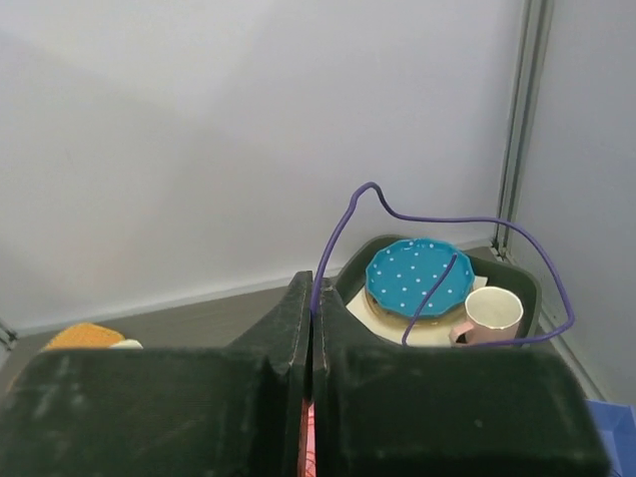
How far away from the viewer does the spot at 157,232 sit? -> Depth: 81 centimeters.
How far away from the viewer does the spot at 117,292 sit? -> Depth: 90 centimeters.
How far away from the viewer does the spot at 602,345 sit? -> Depth: 61 centimeters.
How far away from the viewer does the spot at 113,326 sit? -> Depth: 88 centimeters.
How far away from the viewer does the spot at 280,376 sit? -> Depth: 4 centimeters.
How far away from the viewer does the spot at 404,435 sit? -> Depth: 3 centimeters.
